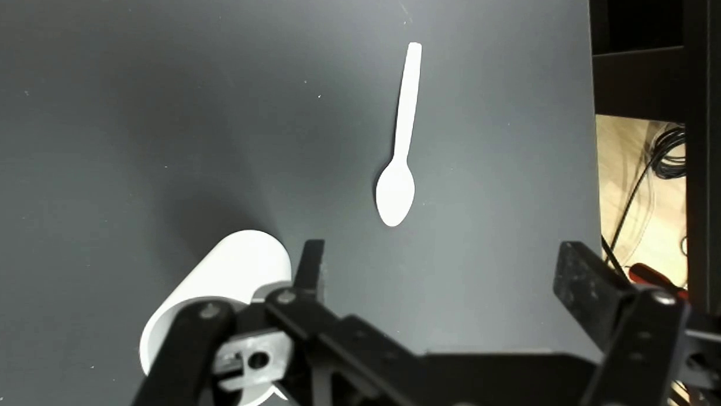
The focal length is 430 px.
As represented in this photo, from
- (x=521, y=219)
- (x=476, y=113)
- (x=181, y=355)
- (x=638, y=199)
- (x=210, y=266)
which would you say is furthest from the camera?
(x=638, y=199)

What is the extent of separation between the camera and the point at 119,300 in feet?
1.24

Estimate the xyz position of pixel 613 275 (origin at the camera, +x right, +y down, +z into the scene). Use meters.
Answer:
(0.077, 0.022, 0.130)

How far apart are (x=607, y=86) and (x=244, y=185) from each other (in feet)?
1.55

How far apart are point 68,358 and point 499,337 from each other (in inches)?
15.70

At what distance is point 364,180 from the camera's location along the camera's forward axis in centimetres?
36.2

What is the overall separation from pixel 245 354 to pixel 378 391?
4.6 centimetres

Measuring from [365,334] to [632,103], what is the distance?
1.806 feet

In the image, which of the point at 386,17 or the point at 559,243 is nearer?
the point at 386,17

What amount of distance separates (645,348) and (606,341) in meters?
0.05

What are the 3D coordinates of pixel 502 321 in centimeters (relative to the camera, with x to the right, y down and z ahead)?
(13.5, 11.3, 40.5)

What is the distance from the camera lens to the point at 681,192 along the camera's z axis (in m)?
1.23

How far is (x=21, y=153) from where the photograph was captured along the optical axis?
34.3 cm

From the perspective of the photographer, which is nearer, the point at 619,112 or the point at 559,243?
the point at 559,243

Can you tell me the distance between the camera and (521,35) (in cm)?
34.0

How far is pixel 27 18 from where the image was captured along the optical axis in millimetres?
319

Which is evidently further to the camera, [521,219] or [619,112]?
[619,112]

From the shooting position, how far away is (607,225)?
1.24 metres

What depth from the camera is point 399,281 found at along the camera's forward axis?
388 millimetres

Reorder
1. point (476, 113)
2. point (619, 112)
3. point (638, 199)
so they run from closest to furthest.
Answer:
point (476, 113) → point (619, 112) → point (638, 199)

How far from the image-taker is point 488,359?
0.10 m

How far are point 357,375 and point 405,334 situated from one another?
335 mm

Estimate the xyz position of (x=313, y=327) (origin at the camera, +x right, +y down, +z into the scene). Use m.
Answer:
(-0.011, 0.029, 0.099)
